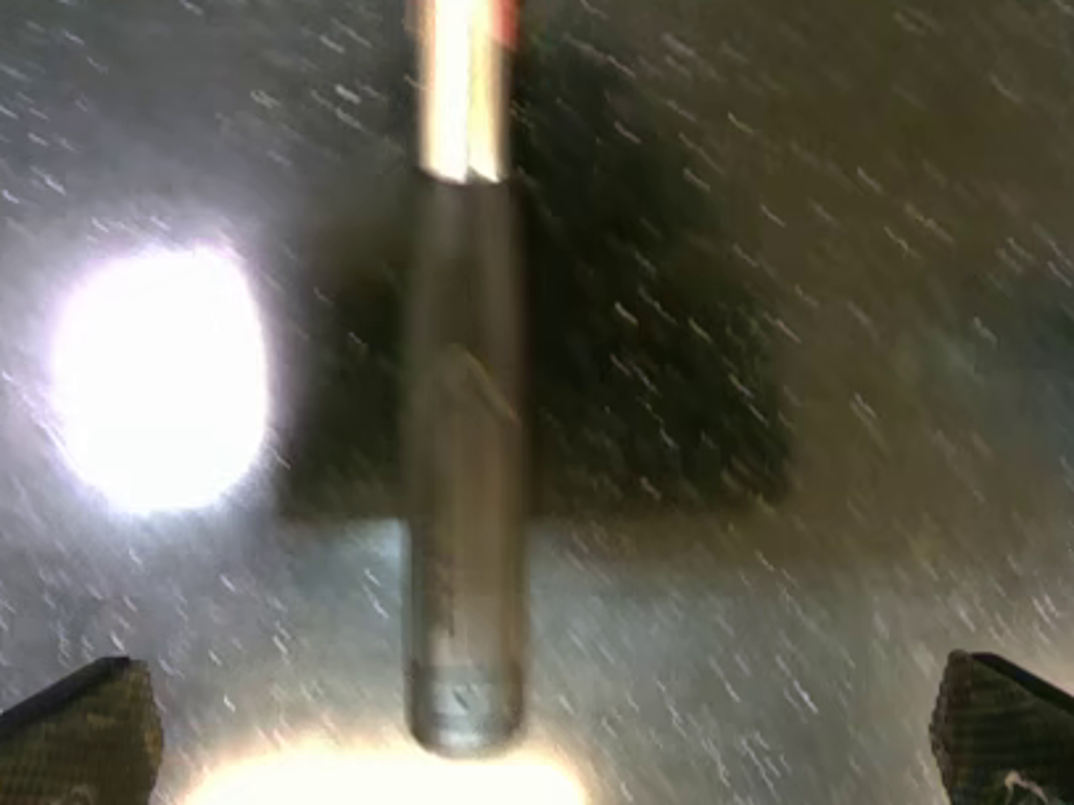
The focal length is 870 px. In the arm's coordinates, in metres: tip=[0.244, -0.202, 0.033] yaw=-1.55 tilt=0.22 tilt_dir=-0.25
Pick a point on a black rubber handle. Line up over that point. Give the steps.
Black rubber handle: at (465, 447)
Spot straight below the gripper: (540, 562)
Gap right in the image ≈ -0.010 m
Gap up in the image ≈ 0.022 m
Image right, in the arm's axes = (cos(yaw), sin(yaw)) = (cos(-1.55), sin(-1.55)) = (0.021, -1.000)
Image up, in the arm's axes = (-sin(yaw), cos(yaw)) = (1.000, 0.021)
Move = gap right * image right + gap up * image up = -0.010 * (0.021, -1.000) + 0.022 * (1.000, 0.021) = (0.022, 0.010) m
Target = tip + move = (0.244, -0.202) + (0.022, 0.010) = (0.266, -0.192) m
Distance to move = sqrt(0.022^2 + 0.010^2) = 0.024 m
Lined up already (within 0.02 m)? 0.024 >= 0.02, so no
